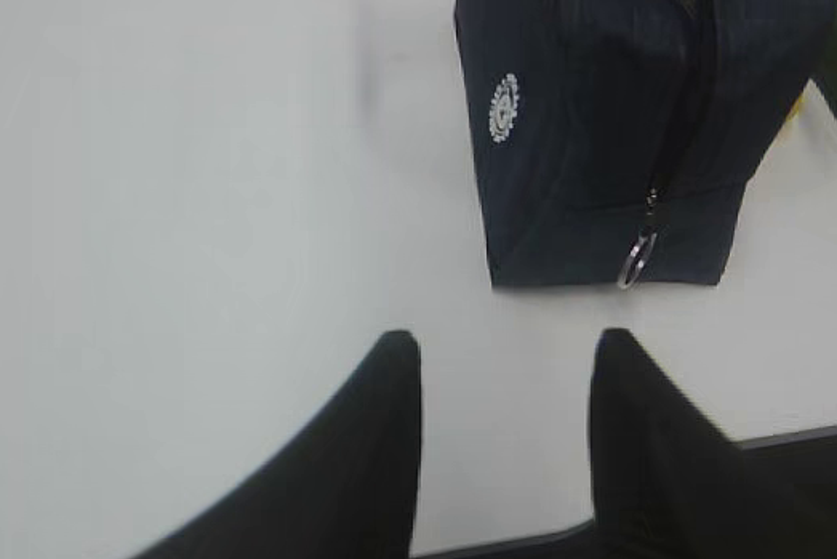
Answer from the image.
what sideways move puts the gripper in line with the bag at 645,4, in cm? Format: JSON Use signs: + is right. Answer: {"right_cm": 5.4}
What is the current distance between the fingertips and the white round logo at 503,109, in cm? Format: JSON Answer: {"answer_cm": 28.0}
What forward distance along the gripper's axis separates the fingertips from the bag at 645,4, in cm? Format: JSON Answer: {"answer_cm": 19.5}
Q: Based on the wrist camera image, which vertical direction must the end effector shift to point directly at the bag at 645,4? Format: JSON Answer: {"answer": "up"}
